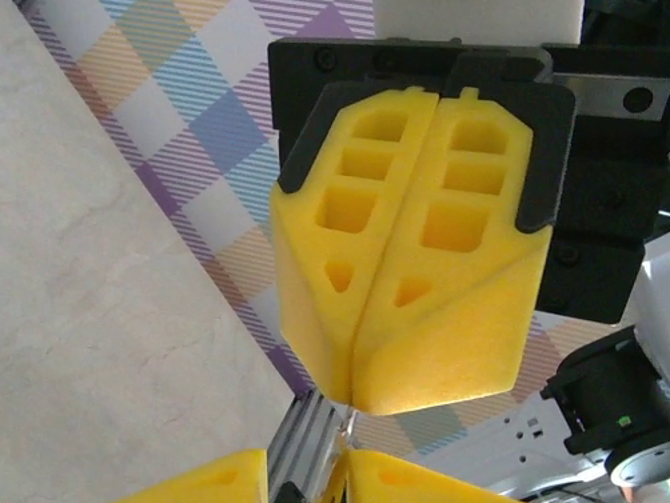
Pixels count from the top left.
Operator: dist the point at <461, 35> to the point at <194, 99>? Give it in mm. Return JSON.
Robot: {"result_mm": 682}
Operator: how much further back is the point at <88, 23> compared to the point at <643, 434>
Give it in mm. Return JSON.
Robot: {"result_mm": 390}
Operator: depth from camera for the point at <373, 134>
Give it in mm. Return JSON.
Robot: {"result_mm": 109}
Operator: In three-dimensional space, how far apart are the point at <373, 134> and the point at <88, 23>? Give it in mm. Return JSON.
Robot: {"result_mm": 804}
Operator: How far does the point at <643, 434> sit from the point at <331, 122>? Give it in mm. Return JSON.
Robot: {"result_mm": 367}
